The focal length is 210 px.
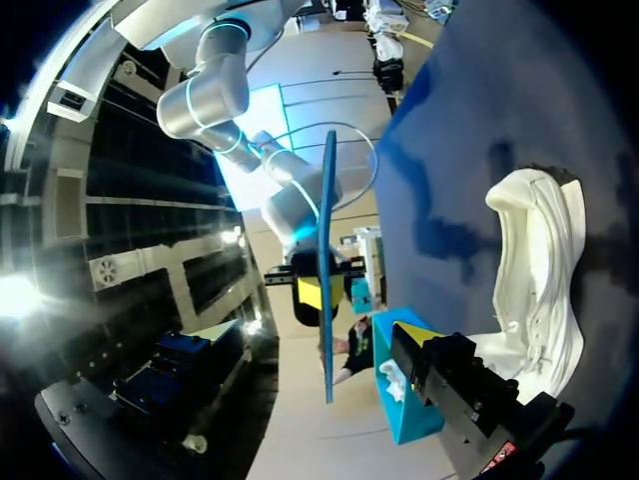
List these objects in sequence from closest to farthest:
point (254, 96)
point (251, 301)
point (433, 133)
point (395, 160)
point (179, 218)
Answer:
point (433, 133), point (395, 160), point (254, 96), point (179, 218), point (251, 301)

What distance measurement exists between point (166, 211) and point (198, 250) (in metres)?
1.38

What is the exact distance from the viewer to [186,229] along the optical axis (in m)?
4.51

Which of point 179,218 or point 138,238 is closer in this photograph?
point 138,238

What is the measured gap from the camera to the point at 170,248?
3959 millimetres

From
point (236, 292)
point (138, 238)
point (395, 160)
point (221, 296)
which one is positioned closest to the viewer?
point (395, 160)

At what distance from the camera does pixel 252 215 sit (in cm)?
224.2

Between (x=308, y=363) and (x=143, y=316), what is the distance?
11.093ft

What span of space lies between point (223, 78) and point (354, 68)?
237.8cm

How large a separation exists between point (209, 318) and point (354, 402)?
14.793 feet

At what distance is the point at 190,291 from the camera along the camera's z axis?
14.510 feet

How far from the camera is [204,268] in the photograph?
16.536 feet

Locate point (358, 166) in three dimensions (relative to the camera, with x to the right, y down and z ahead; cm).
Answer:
(42.5, -80.4, 204.3)

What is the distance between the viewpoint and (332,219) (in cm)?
220.8

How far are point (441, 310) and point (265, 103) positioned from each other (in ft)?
5.28

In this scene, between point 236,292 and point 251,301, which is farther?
point 251,301

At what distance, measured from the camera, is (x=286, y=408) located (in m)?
1.87

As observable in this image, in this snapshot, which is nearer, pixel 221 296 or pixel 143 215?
pixel 143 215

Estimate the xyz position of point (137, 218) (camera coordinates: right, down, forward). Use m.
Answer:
(-3.640, -0.531, 3.090)

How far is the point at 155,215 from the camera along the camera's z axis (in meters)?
3.58

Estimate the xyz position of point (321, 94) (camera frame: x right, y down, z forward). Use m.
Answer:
(0.049, -1.659, 1.910)

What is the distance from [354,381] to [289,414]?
2.798 ft

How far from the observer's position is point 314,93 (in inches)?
75.02
